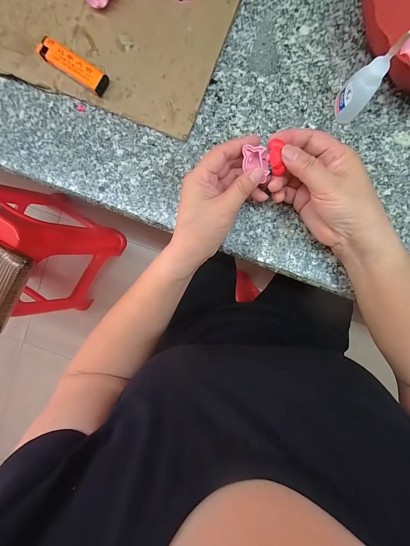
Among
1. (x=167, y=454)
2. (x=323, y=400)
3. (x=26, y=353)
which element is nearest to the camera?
(x=167, y=454)

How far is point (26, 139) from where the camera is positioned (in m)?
0.287

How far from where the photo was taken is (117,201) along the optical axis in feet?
0.946

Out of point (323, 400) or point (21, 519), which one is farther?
point (323, 400)

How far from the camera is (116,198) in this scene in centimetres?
28.8

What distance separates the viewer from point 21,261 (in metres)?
0.548

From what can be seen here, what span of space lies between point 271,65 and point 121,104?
17.9cm

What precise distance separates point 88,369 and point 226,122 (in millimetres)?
333

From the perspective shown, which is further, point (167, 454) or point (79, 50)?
point (79, 50)

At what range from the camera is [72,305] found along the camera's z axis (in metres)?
1.007

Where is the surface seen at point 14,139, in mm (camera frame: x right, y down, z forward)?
(-234, -163, 289)

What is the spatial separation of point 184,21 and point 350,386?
0.413 metres

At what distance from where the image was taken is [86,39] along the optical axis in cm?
27.1

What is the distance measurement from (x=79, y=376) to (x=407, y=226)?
0.413m

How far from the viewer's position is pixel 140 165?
284 millimetres

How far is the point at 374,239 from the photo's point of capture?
21.2cm

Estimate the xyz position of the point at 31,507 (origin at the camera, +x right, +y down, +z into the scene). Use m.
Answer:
(-0.095, 0.128, 0.128)

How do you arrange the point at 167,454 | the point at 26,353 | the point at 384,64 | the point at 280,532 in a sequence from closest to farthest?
the point at 280,532 < the point at 167,454 < the point at 384,64 < the point at 26,353

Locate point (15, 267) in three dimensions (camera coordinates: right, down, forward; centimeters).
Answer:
(-43.8, -1.2, 54.5)

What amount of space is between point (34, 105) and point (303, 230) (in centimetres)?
35.5

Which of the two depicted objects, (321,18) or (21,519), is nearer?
(21,519)

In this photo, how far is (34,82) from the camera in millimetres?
275

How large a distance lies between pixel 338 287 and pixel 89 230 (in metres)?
0.856
